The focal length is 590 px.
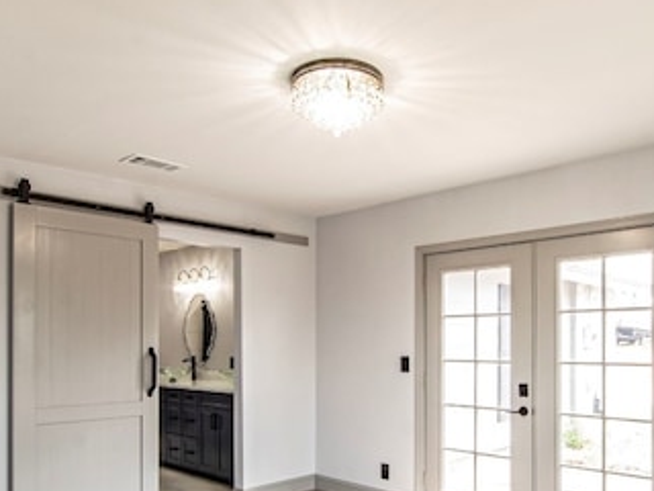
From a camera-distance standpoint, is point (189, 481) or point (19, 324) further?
point (189, 481)

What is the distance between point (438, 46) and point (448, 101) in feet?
1.77

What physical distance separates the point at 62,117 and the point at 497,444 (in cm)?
338

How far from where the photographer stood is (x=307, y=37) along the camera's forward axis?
7.80ft

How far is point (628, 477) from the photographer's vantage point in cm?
334

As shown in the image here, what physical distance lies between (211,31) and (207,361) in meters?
4.88

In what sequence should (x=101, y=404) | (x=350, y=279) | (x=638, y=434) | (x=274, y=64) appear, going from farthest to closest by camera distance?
1. (x=350, y=279)
2. (x=101, y=404)
3. (x=638, y=434)
4. (x=274, y=64)

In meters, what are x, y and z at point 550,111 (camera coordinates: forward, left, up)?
(3.00, -1.13, 0.66)

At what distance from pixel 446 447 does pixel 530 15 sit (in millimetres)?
3223

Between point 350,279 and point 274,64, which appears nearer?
point 274,64

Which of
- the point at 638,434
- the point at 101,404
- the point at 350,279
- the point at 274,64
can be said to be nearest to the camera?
the point at 274,64

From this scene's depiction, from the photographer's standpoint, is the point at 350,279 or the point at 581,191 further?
the point at 350,279

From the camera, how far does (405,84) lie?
9.04 ft

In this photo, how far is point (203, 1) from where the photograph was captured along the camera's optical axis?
85.2 inches

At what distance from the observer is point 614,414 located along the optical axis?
344cm

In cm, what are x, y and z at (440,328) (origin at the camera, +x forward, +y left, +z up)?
(449, -89, -65)

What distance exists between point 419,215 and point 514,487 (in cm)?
215

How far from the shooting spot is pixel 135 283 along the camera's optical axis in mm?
4374

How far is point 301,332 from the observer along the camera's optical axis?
5.37m

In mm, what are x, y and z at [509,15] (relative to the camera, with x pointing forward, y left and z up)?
(2153, -653, 800)

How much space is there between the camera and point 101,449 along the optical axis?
13.4ft

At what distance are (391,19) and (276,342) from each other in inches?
136

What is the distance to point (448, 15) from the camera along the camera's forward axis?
2.18 metres
